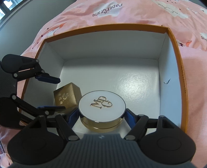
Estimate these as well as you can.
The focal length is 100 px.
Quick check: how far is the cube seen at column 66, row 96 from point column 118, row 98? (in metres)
0.12 metres

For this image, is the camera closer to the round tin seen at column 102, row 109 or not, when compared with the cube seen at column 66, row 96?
yes

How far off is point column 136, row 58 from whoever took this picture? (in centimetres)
24 centimetres

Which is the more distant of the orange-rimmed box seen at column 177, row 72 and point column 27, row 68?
point column 27, row 68

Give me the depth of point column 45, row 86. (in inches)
9 inches

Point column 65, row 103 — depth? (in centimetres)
20 centimetres

